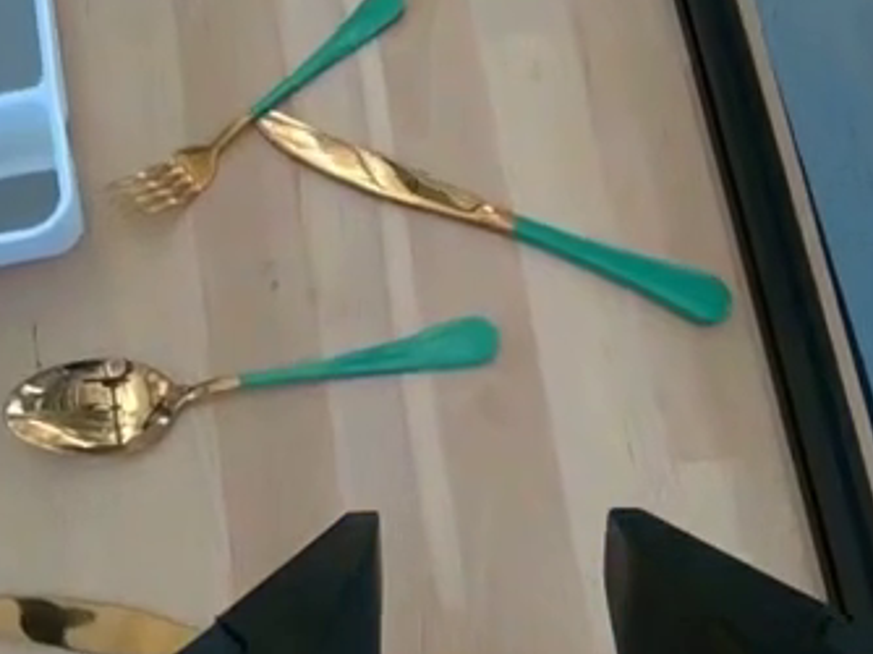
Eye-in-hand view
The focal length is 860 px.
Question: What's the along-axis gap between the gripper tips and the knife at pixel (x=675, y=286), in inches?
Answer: 10.8in.

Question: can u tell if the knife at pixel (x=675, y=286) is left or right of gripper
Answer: Right.

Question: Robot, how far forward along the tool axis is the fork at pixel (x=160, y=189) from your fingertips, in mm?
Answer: 298mm.

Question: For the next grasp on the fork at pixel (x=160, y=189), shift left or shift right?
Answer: Left.

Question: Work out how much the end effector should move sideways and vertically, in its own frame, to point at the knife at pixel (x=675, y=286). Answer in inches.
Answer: Right by 4.0in, down by 0.9in.

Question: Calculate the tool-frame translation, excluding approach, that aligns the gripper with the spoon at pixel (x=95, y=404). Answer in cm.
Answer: Left by 14.3cm, down by 6.4cm.

